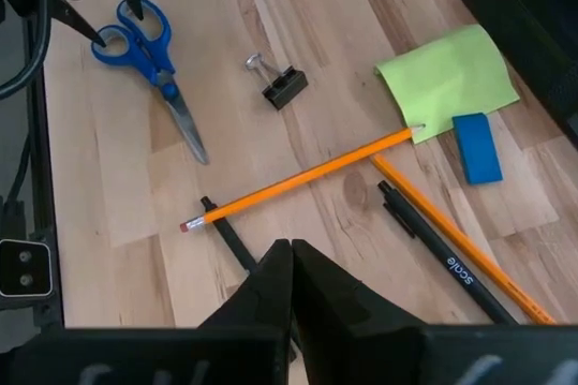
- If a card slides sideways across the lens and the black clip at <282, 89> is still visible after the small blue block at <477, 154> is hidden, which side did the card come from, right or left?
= right
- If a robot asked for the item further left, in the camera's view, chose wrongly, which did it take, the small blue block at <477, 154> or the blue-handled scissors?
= the small blue block
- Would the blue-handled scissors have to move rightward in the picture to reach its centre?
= yes
